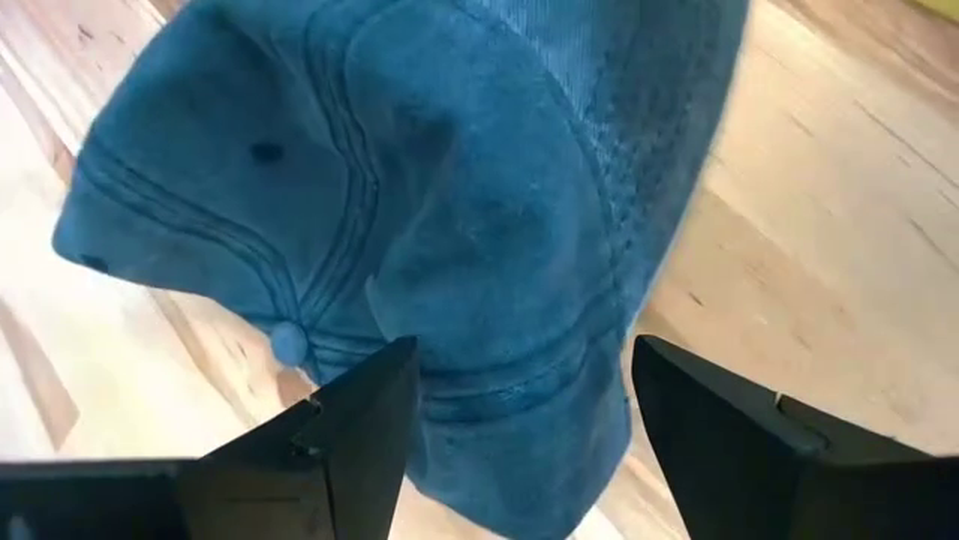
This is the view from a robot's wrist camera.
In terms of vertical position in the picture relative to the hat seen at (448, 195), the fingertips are further down.
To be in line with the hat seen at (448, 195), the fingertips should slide 2 centimeters to the left.
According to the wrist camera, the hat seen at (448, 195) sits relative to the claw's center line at 3 centimeters up.
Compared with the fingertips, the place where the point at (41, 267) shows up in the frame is higher.
